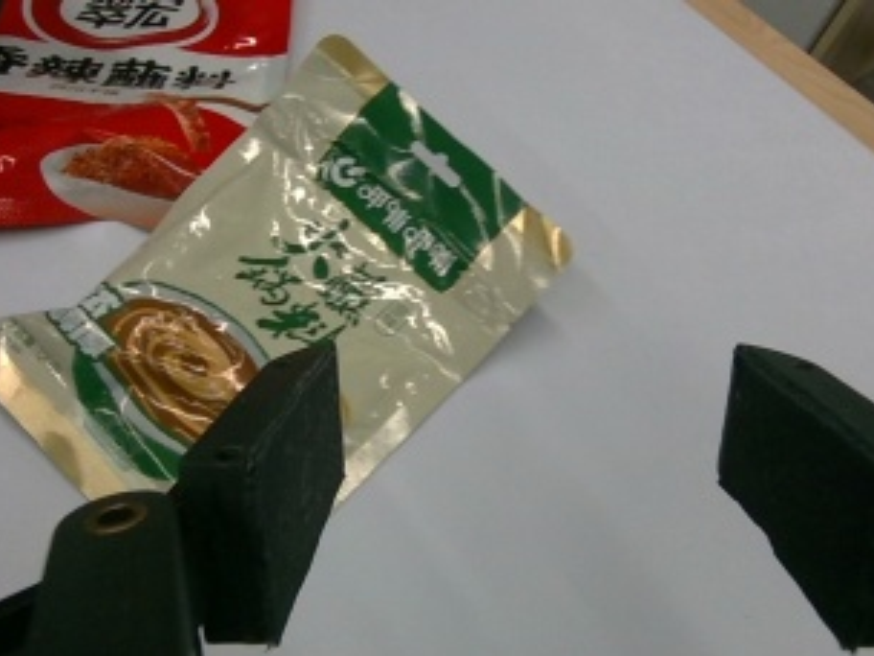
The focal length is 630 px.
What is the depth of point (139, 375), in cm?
19.4
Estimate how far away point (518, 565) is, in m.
0.203
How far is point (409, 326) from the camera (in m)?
0.234
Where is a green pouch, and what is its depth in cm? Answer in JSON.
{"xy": [288, 303], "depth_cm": 22.1}
